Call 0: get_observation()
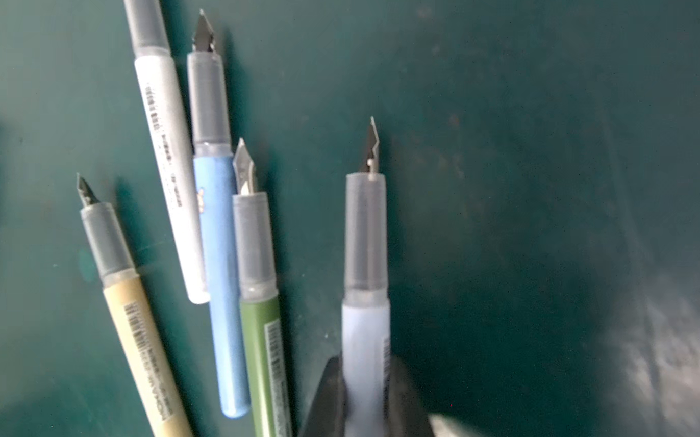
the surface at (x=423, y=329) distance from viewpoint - 9.6 cm
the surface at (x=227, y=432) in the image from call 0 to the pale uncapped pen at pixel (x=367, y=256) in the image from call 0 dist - 9.4 cm
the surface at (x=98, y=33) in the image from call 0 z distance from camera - 14.0 cm
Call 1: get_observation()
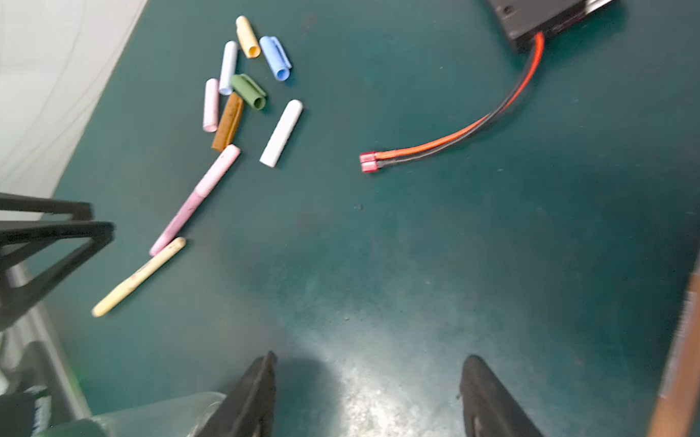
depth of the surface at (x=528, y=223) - 18.7 cm
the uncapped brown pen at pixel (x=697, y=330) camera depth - 13.8 cm
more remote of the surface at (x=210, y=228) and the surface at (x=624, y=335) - the surface at (x=210, y=228)
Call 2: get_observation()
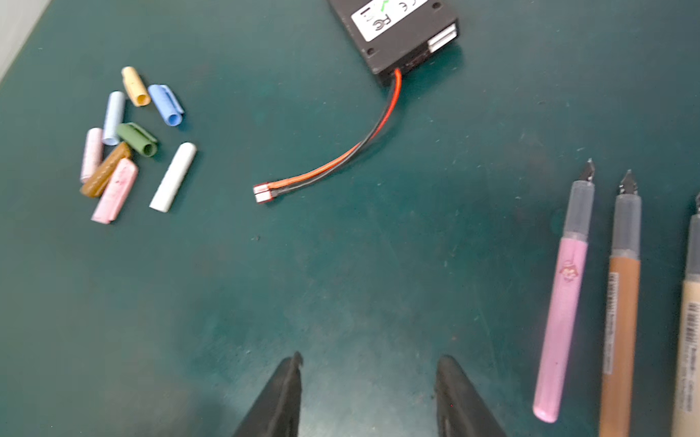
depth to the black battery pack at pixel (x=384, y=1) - 24.0 cm
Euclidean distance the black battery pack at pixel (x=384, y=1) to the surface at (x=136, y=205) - 27.1 cm
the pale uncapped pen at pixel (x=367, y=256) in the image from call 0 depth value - 8.4 cm
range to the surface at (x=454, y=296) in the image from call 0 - 9.0 cm
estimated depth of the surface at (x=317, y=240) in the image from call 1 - 26.5 cm
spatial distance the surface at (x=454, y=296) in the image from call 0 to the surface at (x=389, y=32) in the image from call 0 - 6.8 cm
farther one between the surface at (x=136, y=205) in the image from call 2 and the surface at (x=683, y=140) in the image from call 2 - the surface at (x=136, y=205) in the image from call 2
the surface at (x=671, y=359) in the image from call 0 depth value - 7.2 cm
